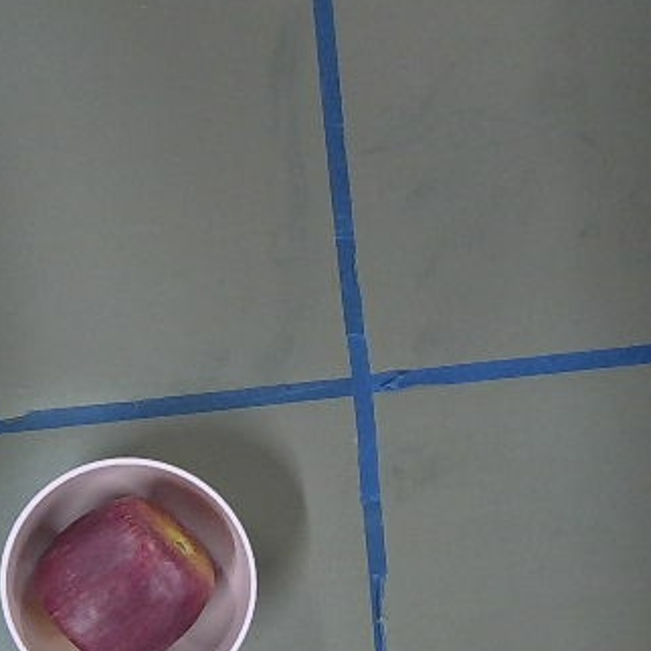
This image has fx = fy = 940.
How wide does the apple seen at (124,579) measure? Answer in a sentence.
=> To grasp the apple seen at (124,579), the gripper must open about 7.8cm.
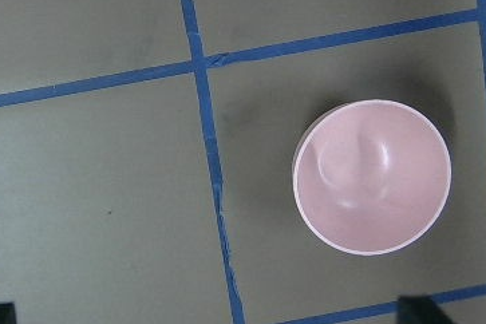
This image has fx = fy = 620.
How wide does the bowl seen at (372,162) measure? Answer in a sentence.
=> To grasp the bowl seen at (372,162), the gripper must open about 11.9cm.
